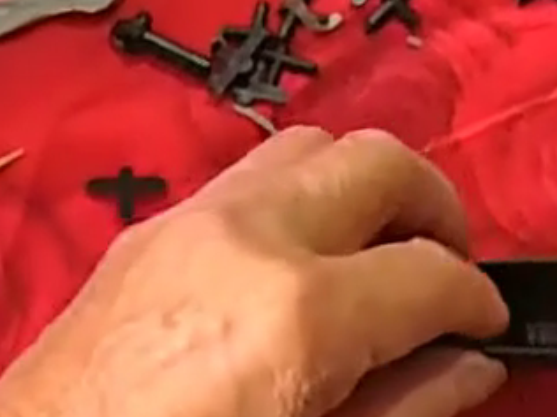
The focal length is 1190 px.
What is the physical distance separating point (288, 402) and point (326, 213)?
0.152 feet

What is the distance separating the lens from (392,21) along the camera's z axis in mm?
328

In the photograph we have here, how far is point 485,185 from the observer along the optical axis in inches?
12.62

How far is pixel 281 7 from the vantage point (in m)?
0.325

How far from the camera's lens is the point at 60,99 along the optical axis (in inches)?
12.33

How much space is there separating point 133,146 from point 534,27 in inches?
4.44

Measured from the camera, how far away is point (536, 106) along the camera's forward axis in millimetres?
324

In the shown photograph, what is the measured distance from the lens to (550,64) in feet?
1.072

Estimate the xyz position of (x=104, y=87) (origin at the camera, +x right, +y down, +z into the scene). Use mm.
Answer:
(-46, -32, 315)

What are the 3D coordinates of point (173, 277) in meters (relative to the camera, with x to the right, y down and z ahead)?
(-0.021, 0.014, 0.234)

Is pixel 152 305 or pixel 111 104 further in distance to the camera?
pixel 111 104

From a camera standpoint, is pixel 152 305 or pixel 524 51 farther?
pixel 524 51

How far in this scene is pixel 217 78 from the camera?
12.56 inches

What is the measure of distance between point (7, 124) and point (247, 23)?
2.76 inches

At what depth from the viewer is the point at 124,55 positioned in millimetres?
319

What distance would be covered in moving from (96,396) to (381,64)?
0.138 metres

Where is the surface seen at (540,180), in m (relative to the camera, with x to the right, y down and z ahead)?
(0.068, -0.007, 0.321)

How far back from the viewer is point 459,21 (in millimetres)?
328

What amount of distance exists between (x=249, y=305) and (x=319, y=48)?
0.390 ft

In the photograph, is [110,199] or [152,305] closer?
[152,305]

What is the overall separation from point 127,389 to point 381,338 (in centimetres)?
5.0
